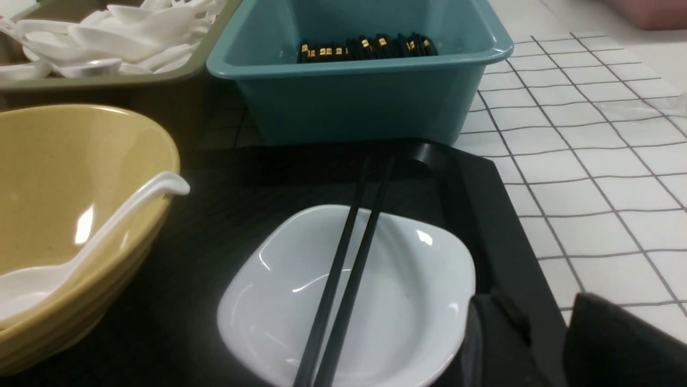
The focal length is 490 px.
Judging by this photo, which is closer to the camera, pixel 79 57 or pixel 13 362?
pixel 13 362

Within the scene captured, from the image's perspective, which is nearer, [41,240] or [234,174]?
[41,240]

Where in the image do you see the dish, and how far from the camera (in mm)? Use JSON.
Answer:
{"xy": [408, 291], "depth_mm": 287}

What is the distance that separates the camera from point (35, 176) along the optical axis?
331 mm

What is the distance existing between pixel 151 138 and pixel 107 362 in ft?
0.435

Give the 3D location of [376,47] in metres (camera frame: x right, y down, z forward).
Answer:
(0.028, -0.185, 0.580)

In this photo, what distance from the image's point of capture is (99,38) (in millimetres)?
437

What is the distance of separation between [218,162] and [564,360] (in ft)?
1.146

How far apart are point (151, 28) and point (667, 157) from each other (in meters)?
0.469

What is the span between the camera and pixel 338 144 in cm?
41.5

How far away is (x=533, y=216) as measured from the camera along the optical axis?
0.347 m

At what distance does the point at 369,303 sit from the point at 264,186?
0.498 feet

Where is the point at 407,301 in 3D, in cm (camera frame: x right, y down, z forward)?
(3.2, 5.8, 28.4)

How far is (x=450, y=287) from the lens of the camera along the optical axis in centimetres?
26.2

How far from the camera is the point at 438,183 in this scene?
0.379m

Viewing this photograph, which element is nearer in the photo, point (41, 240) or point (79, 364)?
point (79, 364)

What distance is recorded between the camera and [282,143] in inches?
16.66

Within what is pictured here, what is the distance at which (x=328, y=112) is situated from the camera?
0.389m
